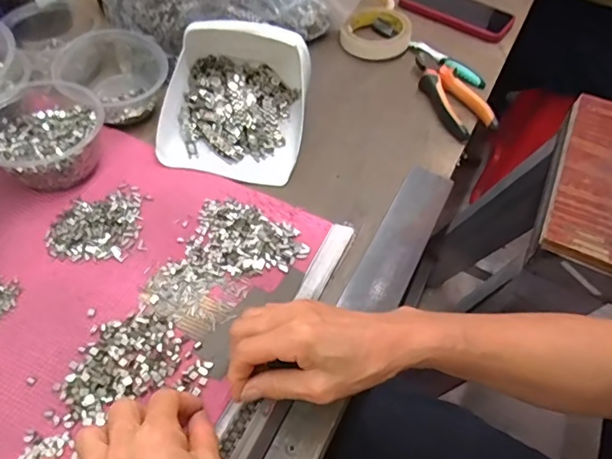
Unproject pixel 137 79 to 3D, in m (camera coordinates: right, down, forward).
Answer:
(-0.203, -0.182, 0.584)

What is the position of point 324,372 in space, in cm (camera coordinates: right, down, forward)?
(1.2, 9.6, 32.4)

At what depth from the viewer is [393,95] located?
61.4 cm

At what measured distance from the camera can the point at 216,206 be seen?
0.479 metres

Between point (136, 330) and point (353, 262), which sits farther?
point (353, 262)

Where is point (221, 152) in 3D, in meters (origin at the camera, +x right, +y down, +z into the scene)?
(-0.092, -0.084, 0.525)

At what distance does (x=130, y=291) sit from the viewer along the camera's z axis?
42.1 cm

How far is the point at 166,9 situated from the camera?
0.533m

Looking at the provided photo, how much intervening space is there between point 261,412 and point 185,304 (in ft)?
0.377

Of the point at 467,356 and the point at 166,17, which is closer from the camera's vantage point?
the point at 467,356

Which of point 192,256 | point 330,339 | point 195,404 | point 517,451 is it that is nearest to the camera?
point 330,339

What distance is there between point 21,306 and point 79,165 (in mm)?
140

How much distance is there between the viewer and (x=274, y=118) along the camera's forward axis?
558 millimetres

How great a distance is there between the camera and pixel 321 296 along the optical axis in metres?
0.442

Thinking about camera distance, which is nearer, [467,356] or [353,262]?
[467,356]

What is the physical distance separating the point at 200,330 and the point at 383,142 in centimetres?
31.2

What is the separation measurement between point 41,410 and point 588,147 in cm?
67.8

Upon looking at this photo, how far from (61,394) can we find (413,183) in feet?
1.227

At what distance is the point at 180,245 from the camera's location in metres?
0.452

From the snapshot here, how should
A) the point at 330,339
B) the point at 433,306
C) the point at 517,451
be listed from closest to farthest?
1. the point at 330,339
2. the point at 517,451
3. the point at 433,306

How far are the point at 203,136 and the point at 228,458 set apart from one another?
0.329m

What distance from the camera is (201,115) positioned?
20.92 inches

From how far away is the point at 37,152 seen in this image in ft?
1.489
